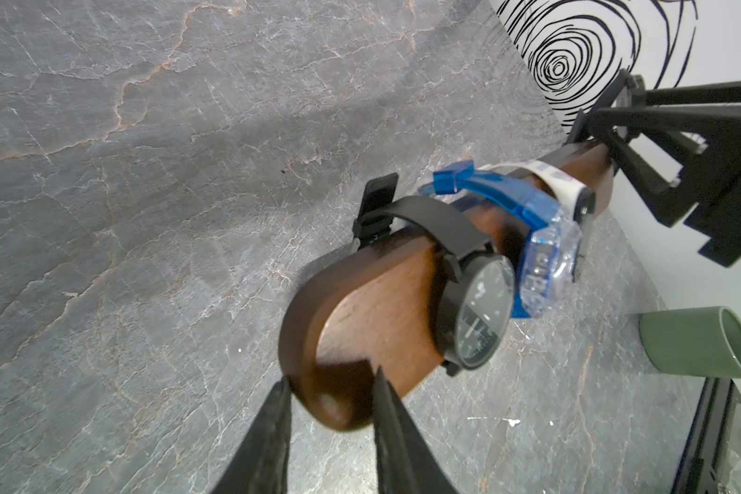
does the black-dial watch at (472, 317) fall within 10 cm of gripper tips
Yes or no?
Yes.

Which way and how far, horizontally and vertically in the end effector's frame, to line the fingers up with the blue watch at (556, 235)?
Right 8.6 cm, up 2.8 cm.

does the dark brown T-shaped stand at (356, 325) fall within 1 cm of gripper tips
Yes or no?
No.

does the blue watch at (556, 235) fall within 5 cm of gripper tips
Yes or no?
No.

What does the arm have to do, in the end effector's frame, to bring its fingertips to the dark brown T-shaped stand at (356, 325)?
Right 0.7 cm, up 2.0 cm, forward 0.6 cm.

